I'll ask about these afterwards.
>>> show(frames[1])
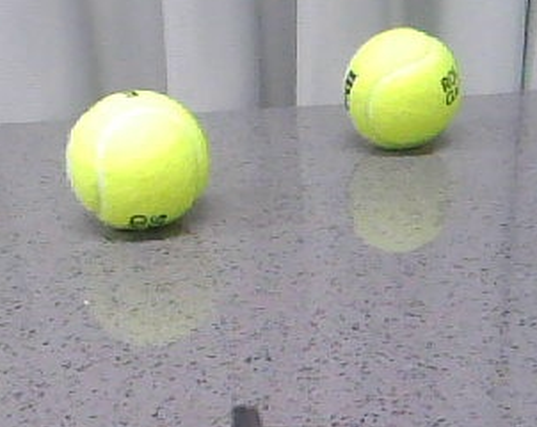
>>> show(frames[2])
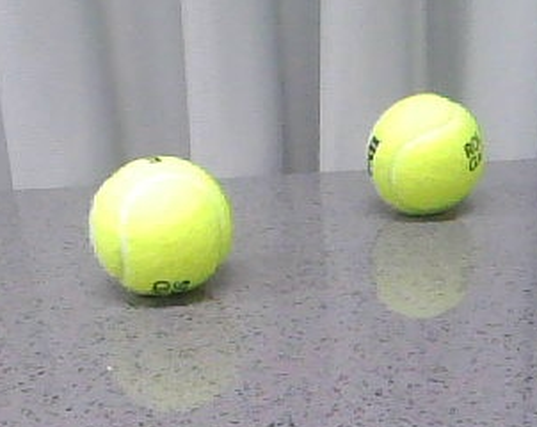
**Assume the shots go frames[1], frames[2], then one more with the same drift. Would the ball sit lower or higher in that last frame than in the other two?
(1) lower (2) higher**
(1)

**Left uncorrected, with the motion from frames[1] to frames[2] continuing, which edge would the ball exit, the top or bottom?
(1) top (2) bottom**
(2)

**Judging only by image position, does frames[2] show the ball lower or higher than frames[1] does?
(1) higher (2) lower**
(2)

